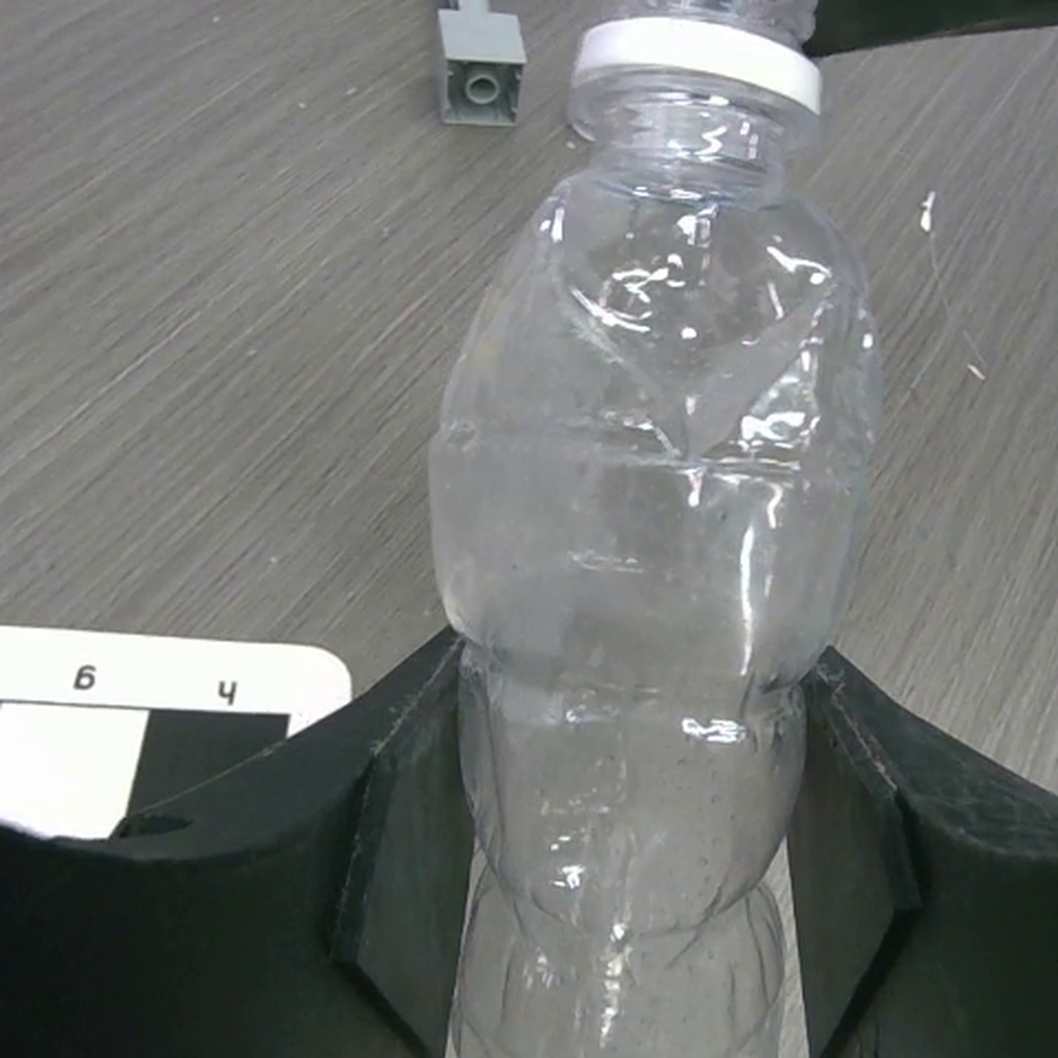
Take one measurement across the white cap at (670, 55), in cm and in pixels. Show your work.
Actual span ≈ 2.8 cm
Edges: (579, 45), (818, 73)
Span in pixels = √((818 - 579)² + (73 - 45)²) = 241 px
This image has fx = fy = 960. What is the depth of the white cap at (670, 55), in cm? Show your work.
Depth = focal length × actual span / span in pixels = 960 × 2.8 / 241 = 11.2 cm
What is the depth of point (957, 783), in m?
0.084
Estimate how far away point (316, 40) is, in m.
0.396
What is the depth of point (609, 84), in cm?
11.0
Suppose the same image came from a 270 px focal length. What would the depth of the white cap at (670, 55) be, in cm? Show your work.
Depth = focal length × actual span / span in pixels = 270 × 2.8 / 241 = 3.1 cm
